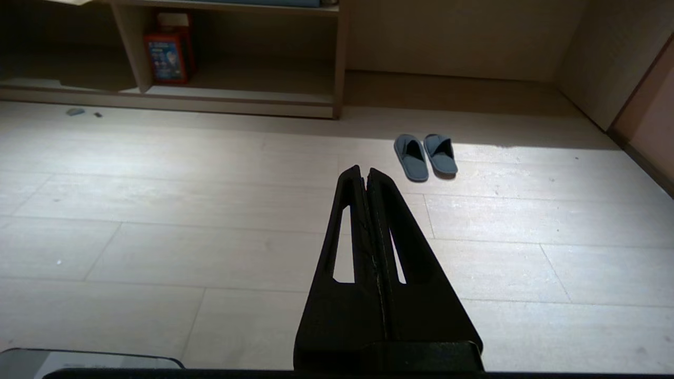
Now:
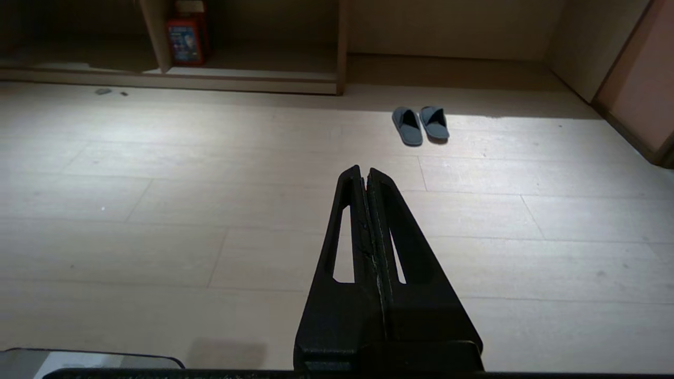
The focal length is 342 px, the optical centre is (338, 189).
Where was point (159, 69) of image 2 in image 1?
[137, 89]
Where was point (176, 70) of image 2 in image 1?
[157, 90]
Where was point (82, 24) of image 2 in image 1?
[57, 35]
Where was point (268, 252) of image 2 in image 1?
[251, 322]
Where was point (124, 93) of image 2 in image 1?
[98, 114]
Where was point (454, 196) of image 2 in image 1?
[465, 245]
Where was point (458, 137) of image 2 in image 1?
[467, 170]
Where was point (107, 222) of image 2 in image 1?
[62, 280]
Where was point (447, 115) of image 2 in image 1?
[454, 144]
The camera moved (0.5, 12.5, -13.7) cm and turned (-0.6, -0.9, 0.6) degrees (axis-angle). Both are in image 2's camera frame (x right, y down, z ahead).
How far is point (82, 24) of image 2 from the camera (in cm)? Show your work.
Match in image 1: (57, 35)
Lens distortion: small
Without the rotation = (57, 35) rotated by (0.6, 0.9, -0.6) degrees = (63, 36)
Shift in x = 63 - 82 = -19 px
Pixels from centre = 63 - 338 = -275 px
Depth = (focal length × move right - pixels from centre × move ahead) / shift = (342 × 0.5 - (-275) × (-13.7)) / (-19) = (171 - 3767.5) / (-19) = -3596.5 / (-19) = 189.3 cm
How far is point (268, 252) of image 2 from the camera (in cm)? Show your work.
Match in image 1: (251, 322)
Lens distortion: small
Without the rotation = (251, 322) rotated by (0.6, 0.9, -0.6) degrees = (258, 318)
Shift in y = 318 - 252 = 66 px
Pixels from centre = 318 - 189 = 129 px
Depth = (focal length × move down - pixels from centre × move ahead) / shift = (342 × 12.5 - 129 × (-13.7)) / 66 = (4275 - (-1767.3)) / 66 = 6042.3 / 66 = 91.5 cm
